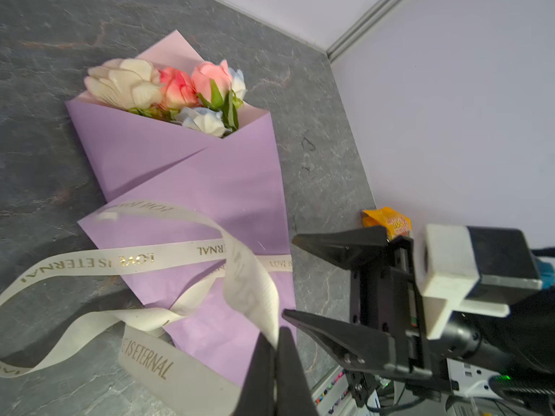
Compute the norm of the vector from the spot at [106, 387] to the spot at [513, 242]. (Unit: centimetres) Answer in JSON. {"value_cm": 34.5}
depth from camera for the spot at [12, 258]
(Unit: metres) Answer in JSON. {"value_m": 0.218}
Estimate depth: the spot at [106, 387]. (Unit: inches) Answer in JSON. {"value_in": 9.4}
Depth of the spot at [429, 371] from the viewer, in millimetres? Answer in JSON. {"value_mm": 169}
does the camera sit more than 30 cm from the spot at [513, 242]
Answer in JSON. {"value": false}
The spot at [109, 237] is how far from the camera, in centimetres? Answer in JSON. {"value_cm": 23.9}
